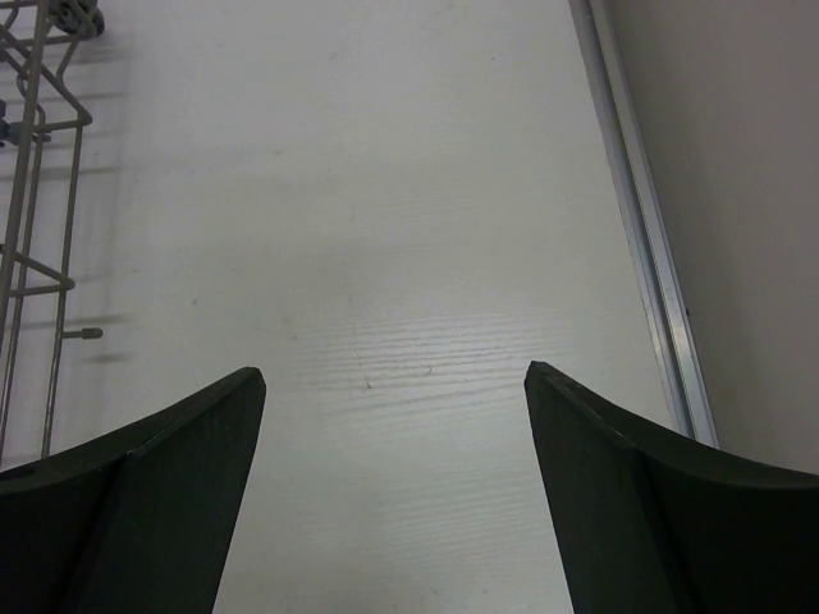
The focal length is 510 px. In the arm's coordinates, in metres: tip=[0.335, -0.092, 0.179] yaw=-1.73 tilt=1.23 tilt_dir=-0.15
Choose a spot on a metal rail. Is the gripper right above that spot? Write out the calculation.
Metal rail: pixel (641, 232)
Going straight down, the gripper lands at: (406, 435)
Error right in the image: about 0.167 m
Error up in the image: about 0.141 m
Image right, in the arm's axes = (cos(yaw), sin(yaw)) = (cos(-1.73), sin(-1.73)) = (-0.159, -0.987)
Image up, in the arm's axes = (-sin(yaw), cos(yaw)) = (0.987, -0.159)
Move = error right * image right + error up * image up = 0.167 * (-0.159, -0.987) + 0.141 * (0.987, -0.159) = (0.113, -0.187) m
Goal = tip + move = (0.335, -0.092) + (0.113, -0.187) = (0.448, -0.279) m
Distance to move = sqrt(0.113^2 + (-0.187)^2) = 0.218 m
Lined up (within 0.02 m)? 0.218 >= 0.02, so no
